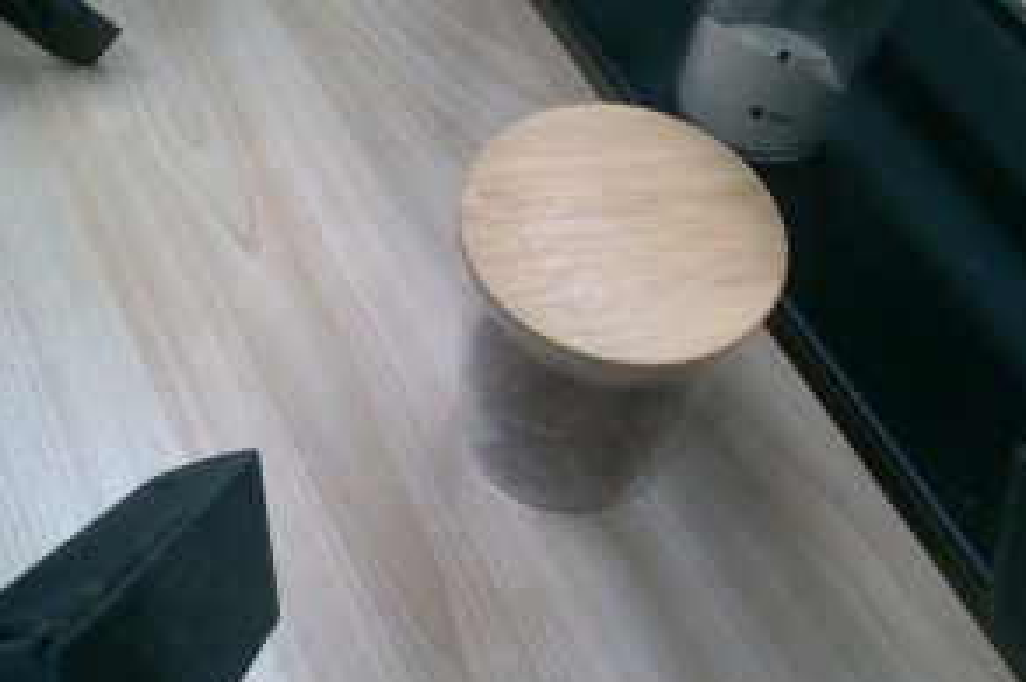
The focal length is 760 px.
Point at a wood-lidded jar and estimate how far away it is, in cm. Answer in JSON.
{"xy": [618, 222], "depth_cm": 15.3}
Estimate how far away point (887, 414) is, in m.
0.23
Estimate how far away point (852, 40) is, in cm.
22.8
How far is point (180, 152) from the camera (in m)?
0.26
